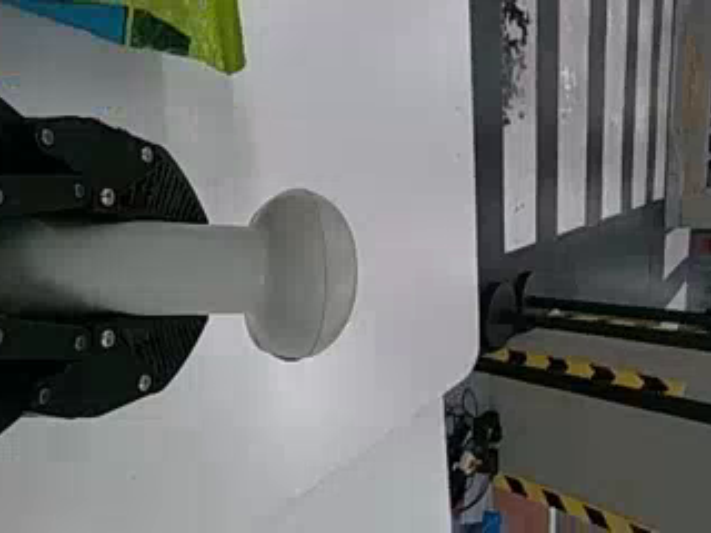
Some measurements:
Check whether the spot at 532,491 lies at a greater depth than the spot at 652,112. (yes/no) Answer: No.
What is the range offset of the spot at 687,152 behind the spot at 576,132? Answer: 2.7m.
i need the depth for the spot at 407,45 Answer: 0.5m.
